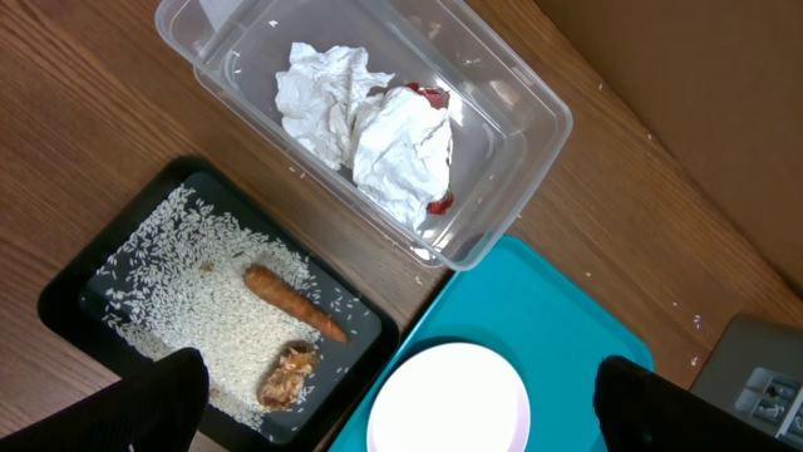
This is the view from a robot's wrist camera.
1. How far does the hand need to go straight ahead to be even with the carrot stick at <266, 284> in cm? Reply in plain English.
It's 25.0 cm.
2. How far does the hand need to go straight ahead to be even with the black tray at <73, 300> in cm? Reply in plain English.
It's 22.6 cm.
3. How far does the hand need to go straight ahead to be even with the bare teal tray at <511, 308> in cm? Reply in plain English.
It's 31.5 cm.
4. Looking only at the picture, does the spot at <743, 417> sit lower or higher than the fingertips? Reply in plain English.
The spot at <743, 417> is lower in the picture.
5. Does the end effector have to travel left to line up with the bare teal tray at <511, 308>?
Nope.
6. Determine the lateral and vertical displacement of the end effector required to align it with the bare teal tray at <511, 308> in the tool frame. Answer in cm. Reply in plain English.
The gripper should go 12.5 cm right and 22.1 cm down.
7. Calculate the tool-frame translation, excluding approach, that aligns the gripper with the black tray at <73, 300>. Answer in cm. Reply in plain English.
To line the gripper up with the black tray at <73, 300> in its own frame, it should move 29.7 cm left and 14.7 cm down.
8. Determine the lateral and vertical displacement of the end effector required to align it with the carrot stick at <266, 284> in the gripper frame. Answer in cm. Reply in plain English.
The sideways and vertical offset from the gripper's axis to the carrot stick at <266, 284> is 12.9 cm left and 14.5 cm down.
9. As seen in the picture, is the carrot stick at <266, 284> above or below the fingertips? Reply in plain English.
The carrot stick at <266, 284> appears above the fingertips in the picture.
